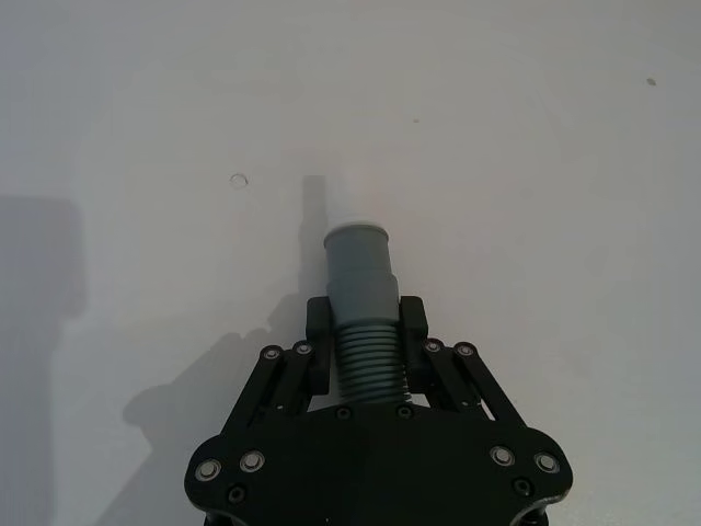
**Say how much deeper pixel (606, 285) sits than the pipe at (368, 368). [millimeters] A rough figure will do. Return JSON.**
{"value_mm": 61}

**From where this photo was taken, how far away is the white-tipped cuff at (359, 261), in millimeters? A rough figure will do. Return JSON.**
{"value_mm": 167}

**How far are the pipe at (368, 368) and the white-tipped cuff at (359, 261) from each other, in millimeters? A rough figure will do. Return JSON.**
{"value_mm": 41}

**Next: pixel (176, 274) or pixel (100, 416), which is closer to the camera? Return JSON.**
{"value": "pixel (100, 416)"}

